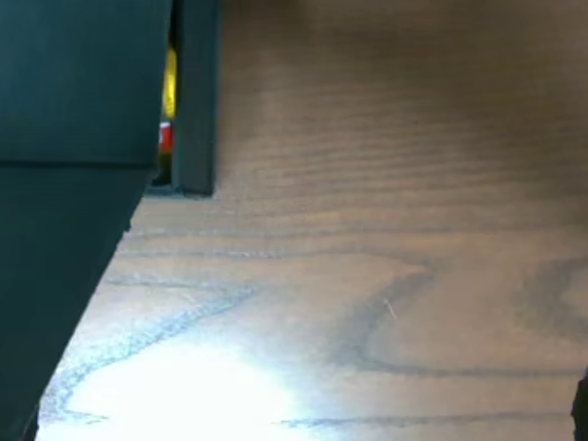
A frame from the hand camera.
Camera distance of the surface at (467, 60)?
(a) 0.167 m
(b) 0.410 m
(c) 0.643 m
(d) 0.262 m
d
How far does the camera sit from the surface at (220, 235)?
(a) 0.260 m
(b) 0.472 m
a
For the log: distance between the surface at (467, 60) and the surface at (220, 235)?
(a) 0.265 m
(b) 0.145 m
b
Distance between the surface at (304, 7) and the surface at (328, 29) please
0.015 m
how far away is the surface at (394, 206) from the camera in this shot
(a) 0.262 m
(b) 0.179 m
a
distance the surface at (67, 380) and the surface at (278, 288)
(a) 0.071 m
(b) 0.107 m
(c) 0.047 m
b
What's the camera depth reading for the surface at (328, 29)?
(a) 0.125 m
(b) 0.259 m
b
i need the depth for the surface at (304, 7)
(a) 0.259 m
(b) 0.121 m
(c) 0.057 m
a
